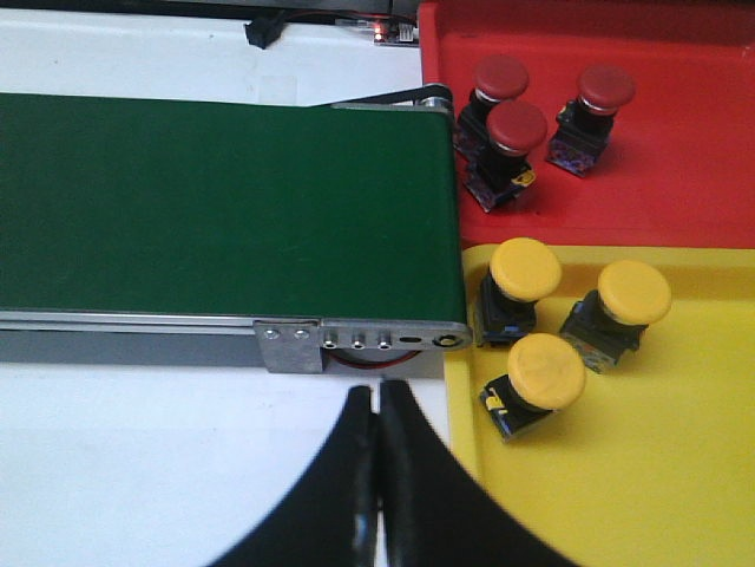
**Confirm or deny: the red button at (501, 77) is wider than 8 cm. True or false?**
False

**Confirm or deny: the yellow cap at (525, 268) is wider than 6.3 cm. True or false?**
False

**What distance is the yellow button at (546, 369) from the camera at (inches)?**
11.1 in

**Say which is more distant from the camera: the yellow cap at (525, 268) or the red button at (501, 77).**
The red button

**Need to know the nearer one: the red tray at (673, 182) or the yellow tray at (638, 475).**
The yellow tray

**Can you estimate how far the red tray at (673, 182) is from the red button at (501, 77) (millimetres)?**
165 mm

